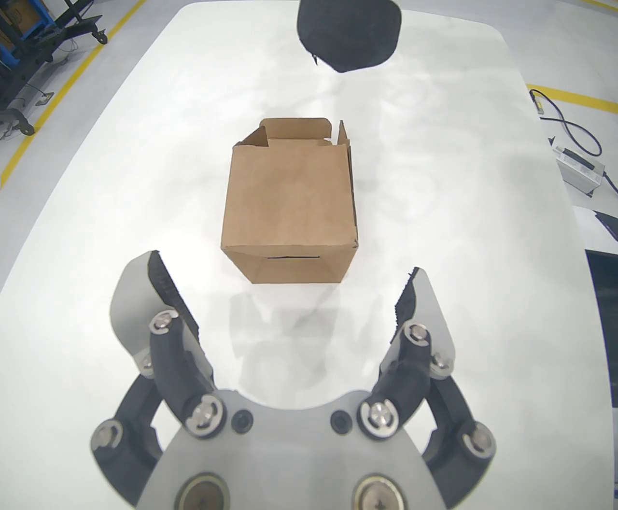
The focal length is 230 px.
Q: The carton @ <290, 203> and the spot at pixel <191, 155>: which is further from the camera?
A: the spot at pixel <191, 155>
